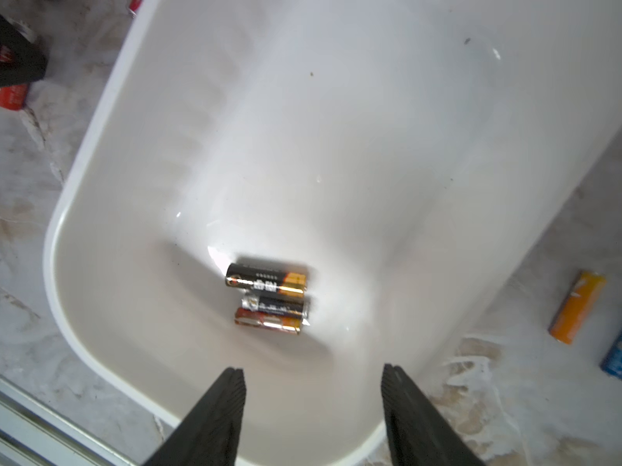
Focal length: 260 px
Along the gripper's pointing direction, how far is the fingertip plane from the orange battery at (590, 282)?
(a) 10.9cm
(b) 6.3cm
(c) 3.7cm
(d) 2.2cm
b
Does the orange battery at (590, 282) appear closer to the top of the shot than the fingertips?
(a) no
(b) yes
b
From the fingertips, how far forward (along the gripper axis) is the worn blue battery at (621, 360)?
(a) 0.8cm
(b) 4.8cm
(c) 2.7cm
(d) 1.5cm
b
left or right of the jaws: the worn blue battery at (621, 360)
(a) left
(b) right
b
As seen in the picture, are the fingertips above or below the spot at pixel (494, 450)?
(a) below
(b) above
b
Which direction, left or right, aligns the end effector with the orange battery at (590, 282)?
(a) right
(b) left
a
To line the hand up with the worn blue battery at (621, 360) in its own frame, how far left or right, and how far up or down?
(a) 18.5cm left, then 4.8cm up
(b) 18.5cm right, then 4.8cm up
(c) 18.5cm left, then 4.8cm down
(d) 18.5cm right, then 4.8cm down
d
